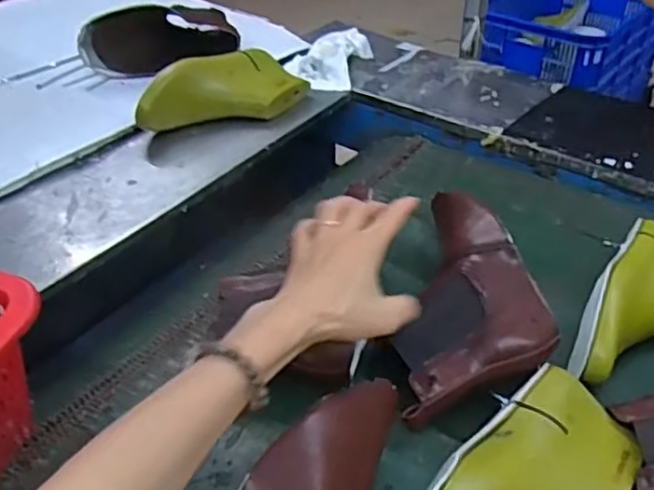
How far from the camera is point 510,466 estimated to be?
1.642 ft

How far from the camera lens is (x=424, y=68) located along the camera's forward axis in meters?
1.125

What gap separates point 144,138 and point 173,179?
0.421 feet

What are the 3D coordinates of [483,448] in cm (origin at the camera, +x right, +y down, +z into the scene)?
(11.8, 15.4, 50.7)

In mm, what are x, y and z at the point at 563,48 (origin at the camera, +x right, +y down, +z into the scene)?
(740, -615, 2114)

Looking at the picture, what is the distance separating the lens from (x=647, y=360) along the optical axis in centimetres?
65.4

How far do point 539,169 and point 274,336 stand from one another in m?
0.590

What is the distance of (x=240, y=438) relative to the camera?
23.29 inches

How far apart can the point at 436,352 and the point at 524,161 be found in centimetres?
41.6

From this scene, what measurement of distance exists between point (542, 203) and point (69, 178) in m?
0.612

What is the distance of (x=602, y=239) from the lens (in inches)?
29.81

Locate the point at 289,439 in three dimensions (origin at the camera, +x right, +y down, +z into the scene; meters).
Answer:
(-0.027, 0.141, 0.481)

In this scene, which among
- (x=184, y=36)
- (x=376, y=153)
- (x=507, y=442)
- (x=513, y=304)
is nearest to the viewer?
(x=507, y=442)

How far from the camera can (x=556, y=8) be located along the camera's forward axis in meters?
2.307

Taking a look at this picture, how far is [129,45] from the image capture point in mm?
1039

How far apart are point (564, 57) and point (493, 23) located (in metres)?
0.273

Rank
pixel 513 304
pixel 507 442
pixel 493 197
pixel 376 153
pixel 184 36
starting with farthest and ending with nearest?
pixel 184 36
pixel 376 153
pixel 493 197
pixel 513 304
pixel 507 442

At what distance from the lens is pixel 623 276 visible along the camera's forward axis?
63.5 centimetres

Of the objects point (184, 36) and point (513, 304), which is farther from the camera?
point (184, 36)

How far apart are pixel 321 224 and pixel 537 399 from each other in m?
0.230

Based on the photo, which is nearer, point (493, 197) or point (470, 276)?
point (470, 276)

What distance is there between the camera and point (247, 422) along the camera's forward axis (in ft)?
1.986

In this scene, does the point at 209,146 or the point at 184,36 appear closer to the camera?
the point at 209,146
